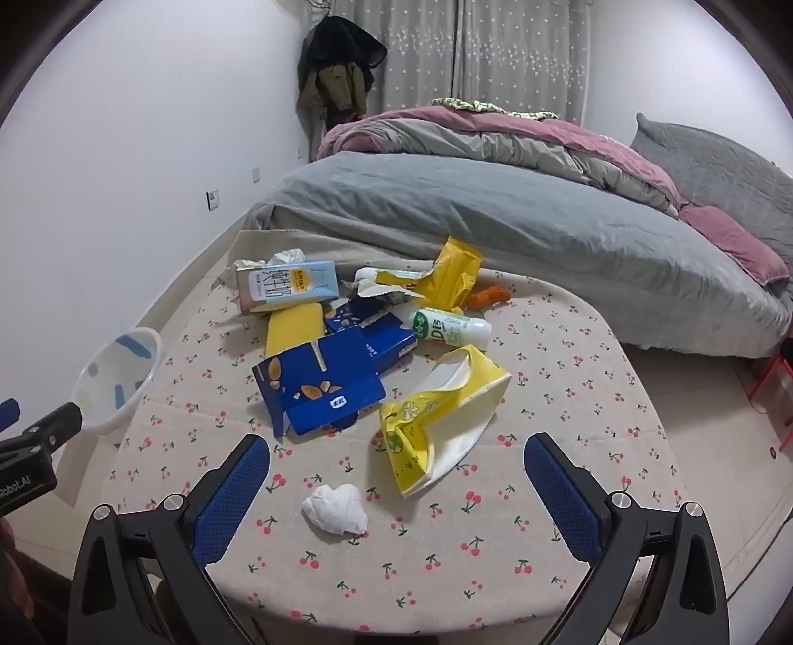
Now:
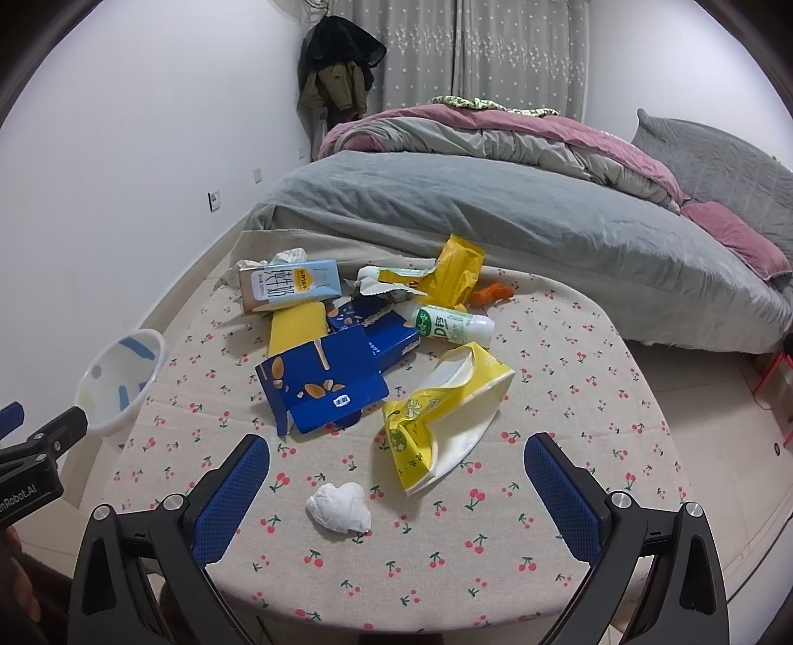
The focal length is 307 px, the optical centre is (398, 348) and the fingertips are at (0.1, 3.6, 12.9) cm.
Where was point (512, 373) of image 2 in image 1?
[509, 376]
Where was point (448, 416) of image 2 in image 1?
[445, 419]
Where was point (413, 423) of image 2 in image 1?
[409, 426]
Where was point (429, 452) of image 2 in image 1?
[426, 454]
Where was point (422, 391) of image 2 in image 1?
[419, 393]
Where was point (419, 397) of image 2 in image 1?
[416, 399]
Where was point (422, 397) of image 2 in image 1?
[419, 400]
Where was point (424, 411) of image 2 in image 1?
[421, 414]
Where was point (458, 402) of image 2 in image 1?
[455, 405]
